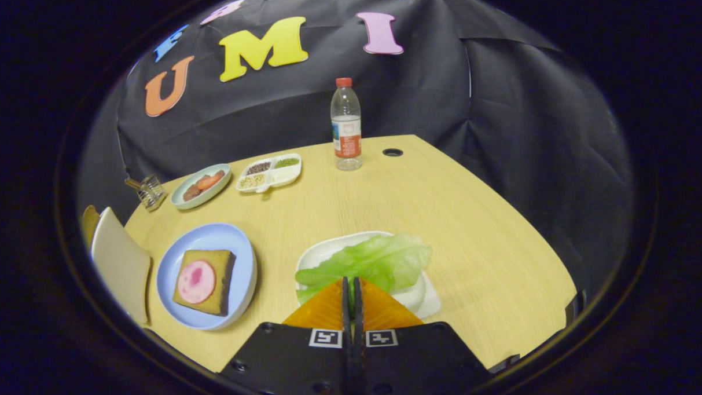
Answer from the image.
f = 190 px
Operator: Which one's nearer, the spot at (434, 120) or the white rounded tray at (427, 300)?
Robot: the white rounded tray at (427, 300)
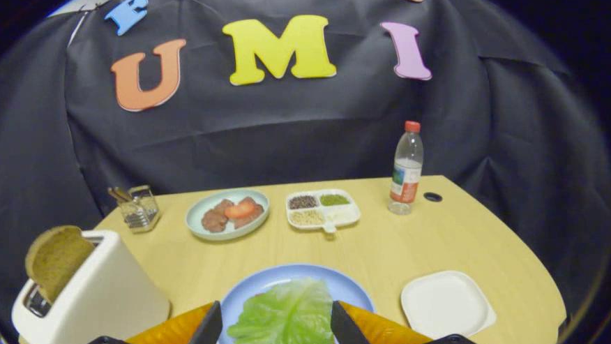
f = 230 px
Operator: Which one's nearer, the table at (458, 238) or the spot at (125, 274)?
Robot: the spot at (125, 274)
